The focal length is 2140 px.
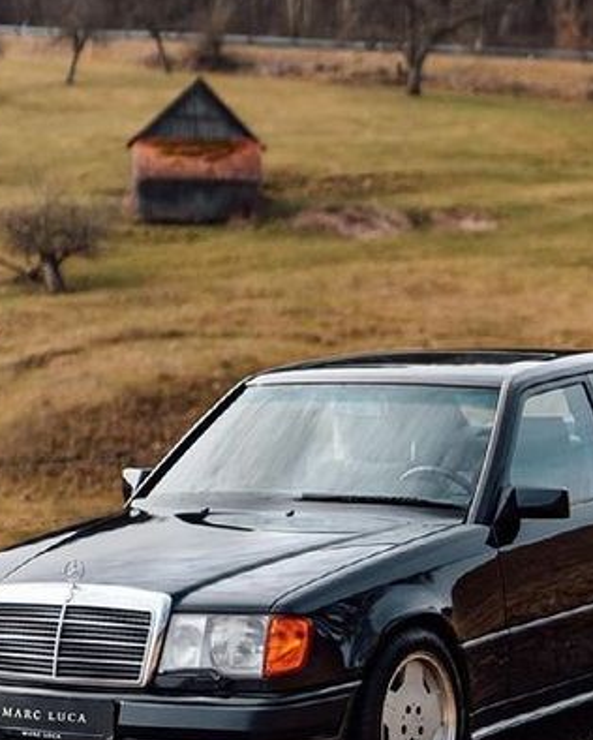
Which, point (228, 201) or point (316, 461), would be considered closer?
point (316, 461)

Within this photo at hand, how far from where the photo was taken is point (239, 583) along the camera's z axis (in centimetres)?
754

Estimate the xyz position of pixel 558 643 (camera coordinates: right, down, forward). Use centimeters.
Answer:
(105, 109, 858)

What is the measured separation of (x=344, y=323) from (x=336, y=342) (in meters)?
2.10

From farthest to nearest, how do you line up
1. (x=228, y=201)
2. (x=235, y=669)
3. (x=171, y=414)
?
(x=228, y=201), (x=171, y=414), (x=235, y=669)

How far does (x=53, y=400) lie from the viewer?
4593 cm

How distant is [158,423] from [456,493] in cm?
3666

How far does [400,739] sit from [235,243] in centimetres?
5688

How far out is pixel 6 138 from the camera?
77908 millimetres

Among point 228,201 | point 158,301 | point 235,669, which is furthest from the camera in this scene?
point 228,201

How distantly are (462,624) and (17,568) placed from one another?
1676mm

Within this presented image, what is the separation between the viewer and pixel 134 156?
6909 centimetres

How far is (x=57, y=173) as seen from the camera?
237 feet

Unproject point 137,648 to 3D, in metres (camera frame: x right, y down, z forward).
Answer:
(-0.55, 0.97, 7.48)

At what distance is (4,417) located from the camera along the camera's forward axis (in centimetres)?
4549

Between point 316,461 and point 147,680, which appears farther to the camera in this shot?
point 316,461

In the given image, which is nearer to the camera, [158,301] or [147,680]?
[147,680]

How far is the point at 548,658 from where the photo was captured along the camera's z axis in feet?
28.0

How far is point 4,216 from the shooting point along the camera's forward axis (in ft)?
193

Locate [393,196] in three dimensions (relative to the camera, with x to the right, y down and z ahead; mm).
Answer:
(3140, -5639, 69517)

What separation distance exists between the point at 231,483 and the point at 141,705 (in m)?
1.74

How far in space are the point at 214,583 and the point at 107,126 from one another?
73313mm

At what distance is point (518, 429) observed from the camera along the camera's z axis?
8789 mm
